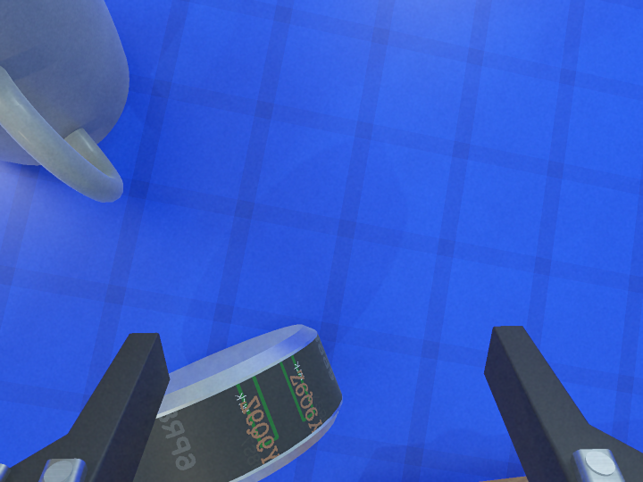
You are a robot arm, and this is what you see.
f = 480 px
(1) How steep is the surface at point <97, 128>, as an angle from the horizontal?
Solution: ~83°.
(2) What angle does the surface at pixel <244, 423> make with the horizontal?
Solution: ~12°.
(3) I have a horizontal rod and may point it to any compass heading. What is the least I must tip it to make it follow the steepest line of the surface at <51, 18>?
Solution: ~89°.
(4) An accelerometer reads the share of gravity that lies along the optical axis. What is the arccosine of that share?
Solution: ~7°.
